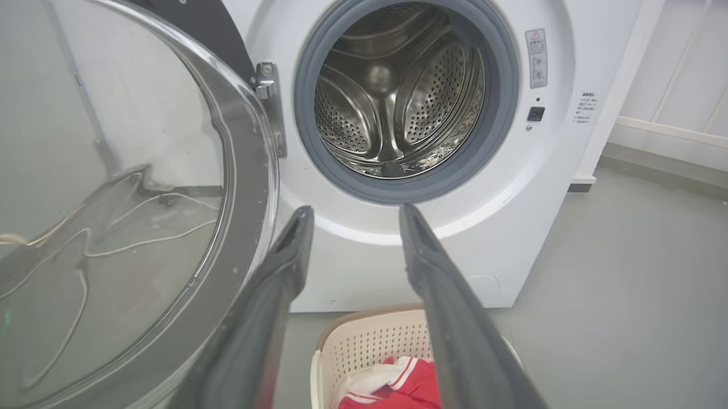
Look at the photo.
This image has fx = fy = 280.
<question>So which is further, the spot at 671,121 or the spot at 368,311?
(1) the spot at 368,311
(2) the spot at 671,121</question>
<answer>2</answer>
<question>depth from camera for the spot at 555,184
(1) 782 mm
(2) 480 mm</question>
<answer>2</answer>
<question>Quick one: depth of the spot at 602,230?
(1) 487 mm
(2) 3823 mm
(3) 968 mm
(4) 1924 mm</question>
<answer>3</answer>
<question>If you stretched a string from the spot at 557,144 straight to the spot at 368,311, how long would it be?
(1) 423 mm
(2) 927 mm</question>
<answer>1</answer>
